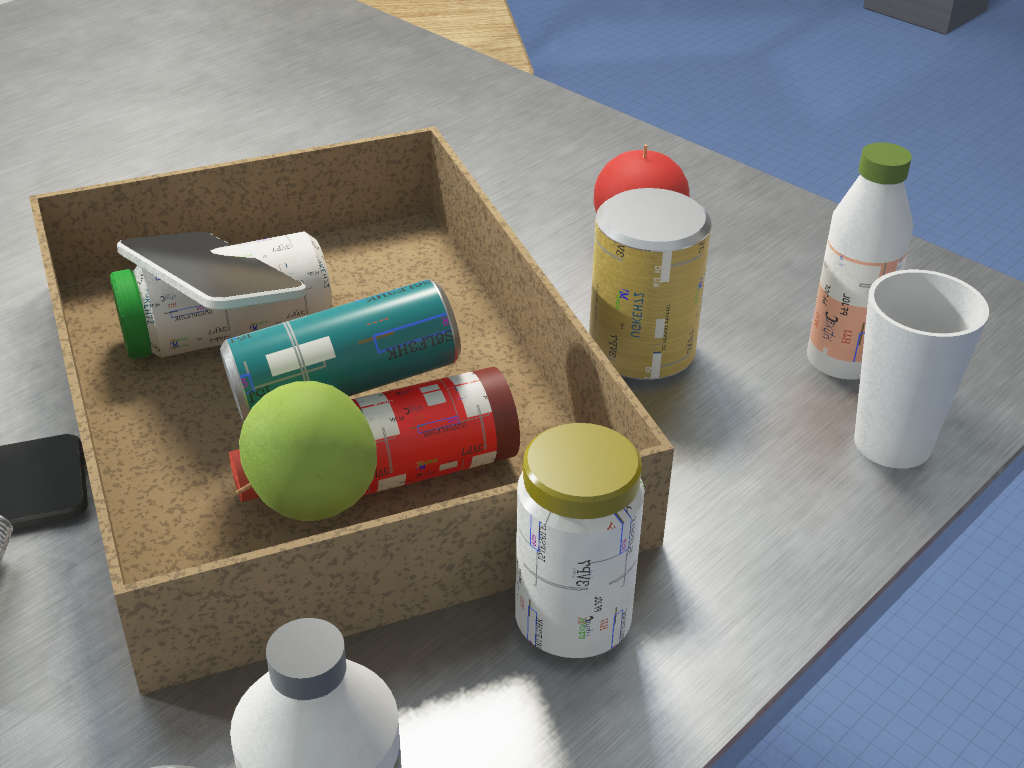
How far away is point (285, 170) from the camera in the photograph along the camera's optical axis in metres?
0.978

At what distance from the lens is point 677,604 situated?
73.0 centimetres

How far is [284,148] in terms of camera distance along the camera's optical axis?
3.722 feet

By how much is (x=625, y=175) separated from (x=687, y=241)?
0.173 m

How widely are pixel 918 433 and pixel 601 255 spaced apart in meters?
0.225

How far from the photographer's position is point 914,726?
1.538m

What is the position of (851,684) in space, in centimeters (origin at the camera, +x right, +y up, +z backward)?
(40.9, -36.2, -158.5)

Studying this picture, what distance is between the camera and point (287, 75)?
4.089 ft

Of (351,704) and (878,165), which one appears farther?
(878,165)

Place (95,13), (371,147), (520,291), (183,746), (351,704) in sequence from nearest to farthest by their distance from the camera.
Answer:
(351,704)
(183,746)
(520,291)
(371,147)
(95,13)

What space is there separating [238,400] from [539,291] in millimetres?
215

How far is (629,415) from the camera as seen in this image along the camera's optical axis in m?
0.756

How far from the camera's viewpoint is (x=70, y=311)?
93.7 centimetres

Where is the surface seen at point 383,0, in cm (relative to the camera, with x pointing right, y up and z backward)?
(-19.9, 59.3, -203.7)

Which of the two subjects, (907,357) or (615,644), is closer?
(615,644)

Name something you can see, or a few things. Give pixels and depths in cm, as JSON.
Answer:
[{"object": "bottle", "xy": [860, 257], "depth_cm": 83.2}, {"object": "can", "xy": [649, 281], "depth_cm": 83.2}]

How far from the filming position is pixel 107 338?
0.912 meters

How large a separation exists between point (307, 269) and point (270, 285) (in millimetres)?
61
